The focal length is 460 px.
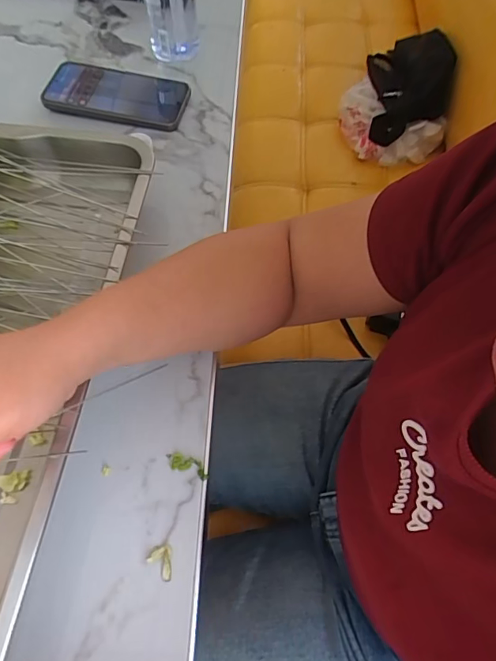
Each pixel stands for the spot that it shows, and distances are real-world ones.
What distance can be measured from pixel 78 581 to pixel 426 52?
1044mm

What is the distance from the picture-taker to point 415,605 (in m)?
0.252

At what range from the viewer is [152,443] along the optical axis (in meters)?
0.365

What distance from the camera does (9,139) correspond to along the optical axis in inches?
17.95

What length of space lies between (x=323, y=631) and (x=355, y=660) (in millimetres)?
36

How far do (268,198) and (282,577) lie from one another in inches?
27.29

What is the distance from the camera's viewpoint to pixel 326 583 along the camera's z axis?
47.5 centimetres

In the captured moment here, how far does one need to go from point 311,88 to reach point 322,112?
73mm

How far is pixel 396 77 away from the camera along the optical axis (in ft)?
3.115

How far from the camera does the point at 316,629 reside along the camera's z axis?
46.0cm

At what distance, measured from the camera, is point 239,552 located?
53.3 cm

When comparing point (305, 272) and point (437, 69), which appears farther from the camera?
point (437, 69)

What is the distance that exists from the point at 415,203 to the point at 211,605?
443 mm

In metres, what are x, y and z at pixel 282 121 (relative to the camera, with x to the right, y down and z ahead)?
(0.075, -0.455, 1.005)

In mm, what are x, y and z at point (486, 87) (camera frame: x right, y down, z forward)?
(441, -451, 853)

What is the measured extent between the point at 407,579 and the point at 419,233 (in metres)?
0.210

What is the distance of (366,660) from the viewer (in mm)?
437

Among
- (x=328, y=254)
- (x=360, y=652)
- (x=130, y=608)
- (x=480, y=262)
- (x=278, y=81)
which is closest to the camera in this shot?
(x=480, y=262)

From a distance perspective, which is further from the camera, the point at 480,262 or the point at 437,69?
the point at 437,69

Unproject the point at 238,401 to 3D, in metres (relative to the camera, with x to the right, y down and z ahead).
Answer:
(-0.011, 0.089, 0.579)

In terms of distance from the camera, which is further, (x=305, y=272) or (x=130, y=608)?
(x=305, y=272)

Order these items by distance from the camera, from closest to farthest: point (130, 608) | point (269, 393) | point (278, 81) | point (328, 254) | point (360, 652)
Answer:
point (130, 608) → point (328, 254) → point (360, 652) → point (269, 393) → point (278, 81)

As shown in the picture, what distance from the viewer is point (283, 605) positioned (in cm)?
47.9
